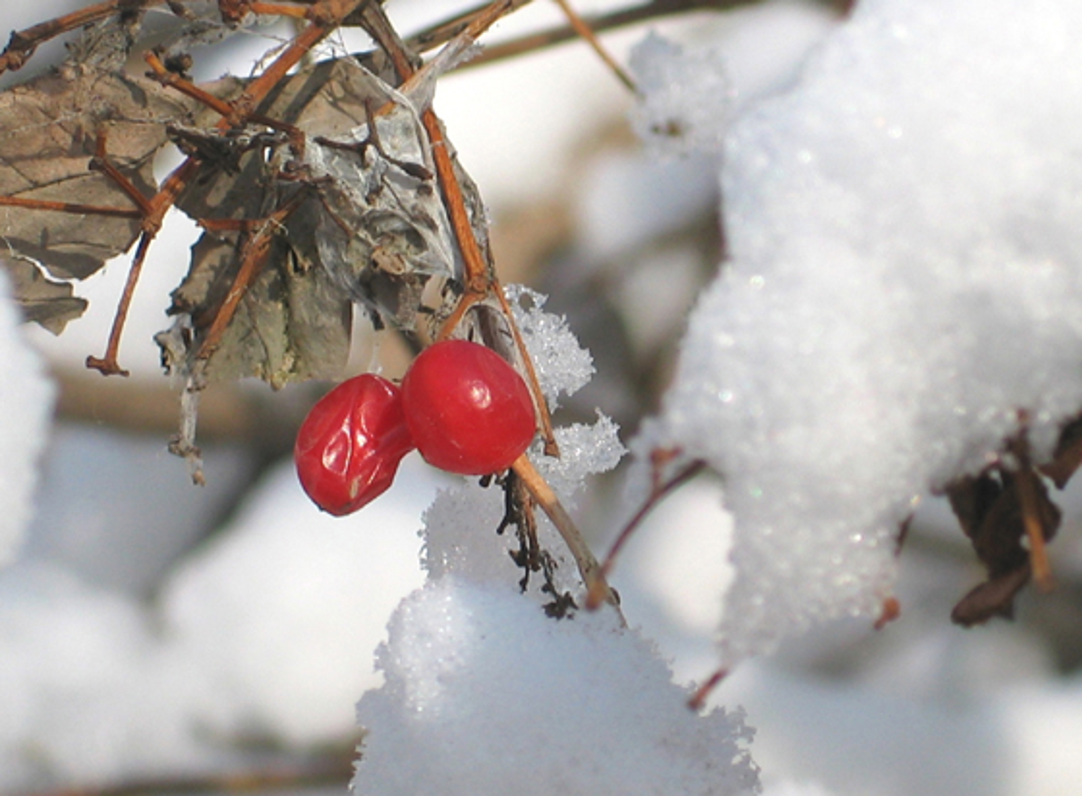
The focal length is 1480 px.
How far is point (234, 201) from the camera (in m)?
0.115
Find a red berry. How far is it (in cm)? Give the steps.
Pixel: (352, 445)
Edges: (323, 509), (381, 377)
Apparent span = sqrt((381 - 323)^2 + (509 - 377)^2) = 144 px
Real span: about 1.1 cm
Distance from the camera = focal length * real span / apparent span = 1480 * 1.1 / 144 = 11.3 cm
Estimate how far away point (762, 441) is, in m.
0.089
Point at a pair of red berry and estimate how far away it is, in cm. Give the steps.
Pixel: (410, 418)
Edges: (296, 464), (526, 387)
Apparent span = sqrt((526 - 296)^2 + (464 - 387)^2) = 243 px
Real span: about 1.7 cm
Distance from the camera = focal length * real span / apparent span = 1480 * 1.7 / 243 = 10.4 cm
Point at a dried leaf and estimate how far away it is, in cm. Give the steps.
Pixel: (325, 234)
Edges: (252, 373), (375, 76)
Apparent span = sqrt((375 - 252)^2 + (373 - 76)^2) = 321 px
Real span: about 2.4 cm
Distance from the camera = focal length * real span / apparent span = 1480 * 2.4 / 321 = 11.1 cm
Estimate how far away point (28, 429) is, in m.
0.129
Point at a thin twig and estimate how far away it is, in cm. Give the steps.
Pixel: (565, 530)
Edges: (520, 456), (621, 617)
Apparent span = sqrt((621 - 520)^2 + (617 - 456)^2) = 190 px
Real span: about 1.4 cm
Distance from the camera = focal length * real span / apparent span = 1480 * 1.4 / 190 = 10.9 cm
